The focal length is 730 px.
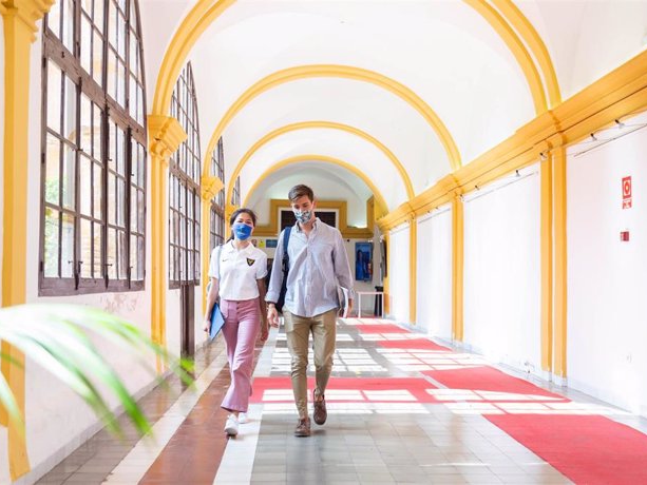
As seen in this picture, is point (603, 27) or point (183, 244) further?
point (183, 244)

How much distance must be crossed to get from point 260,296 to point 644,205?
328 cm

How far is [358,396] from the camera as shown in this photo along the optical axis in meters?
6.52

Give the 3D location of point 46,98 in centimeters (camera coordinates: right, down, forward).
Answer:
(-157, -82, 412)

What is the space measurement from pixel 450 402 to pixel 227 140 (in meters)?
11.1

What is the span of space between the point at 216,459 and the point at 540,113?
560cm

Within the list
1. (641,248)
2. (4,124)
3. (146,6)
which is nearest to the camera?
(4,124)

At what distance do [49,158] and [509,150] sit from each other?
647 centimetres

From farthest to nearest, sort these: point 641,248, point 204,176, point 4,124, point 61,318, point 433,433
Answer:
point 204,176 → point 641,248 → point 433,433 → point 4,124 → point 61,318

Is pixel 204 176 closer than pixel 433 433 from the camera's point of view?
No

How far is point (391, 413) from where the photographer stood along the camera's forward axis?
18.7 feet

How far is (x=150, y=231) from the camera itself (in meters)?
7.42

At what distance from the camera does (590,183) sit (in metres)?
7.08

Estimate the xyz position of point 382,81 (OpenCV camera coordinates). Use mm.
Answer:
(1051, -2863, 13014)

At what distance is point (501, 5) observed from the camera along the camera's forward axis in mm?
7970

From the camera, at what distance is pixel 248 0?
353 inches

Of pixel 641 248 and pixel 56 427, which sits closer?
pixel 56 427

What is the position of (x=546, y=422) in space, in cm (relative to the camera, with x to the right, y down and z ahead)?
(165, 134, 545)

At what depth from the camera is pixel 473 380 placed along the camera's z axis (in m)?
7.91

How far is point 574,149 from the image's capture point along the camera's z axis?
7536 millimetres

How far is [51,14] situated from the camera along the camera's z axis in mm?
4386

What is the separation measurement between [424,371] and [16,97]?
20.4ft

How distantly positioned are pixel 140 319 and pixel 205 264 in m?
5.93
